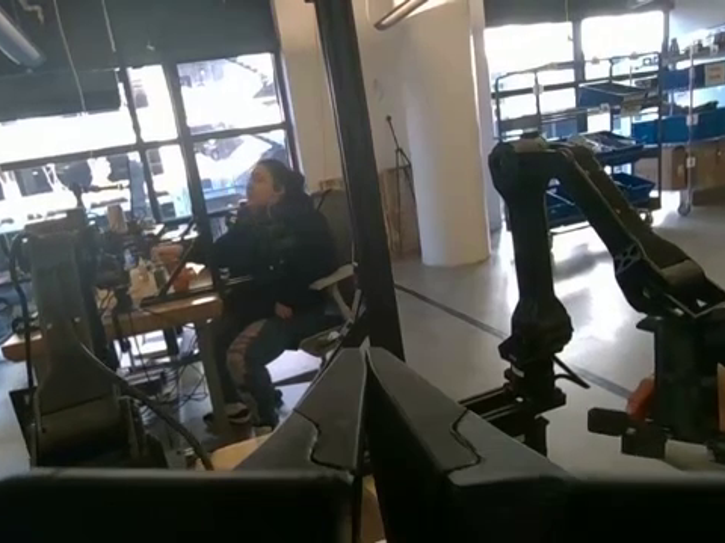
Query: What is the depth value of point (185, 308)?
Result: 5.7 ft
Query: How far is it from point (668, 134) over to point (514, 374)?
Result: 17.7 ft
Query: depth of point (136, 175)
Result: 12.6 ft
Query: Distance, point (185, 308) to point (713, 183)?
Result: 18.4 ft
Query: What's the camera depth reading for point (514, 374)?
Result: 2.6 ft
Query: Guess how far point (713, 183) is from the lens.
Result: 17.3 ft
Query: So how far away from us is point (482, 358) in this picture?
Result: 9.5 ft
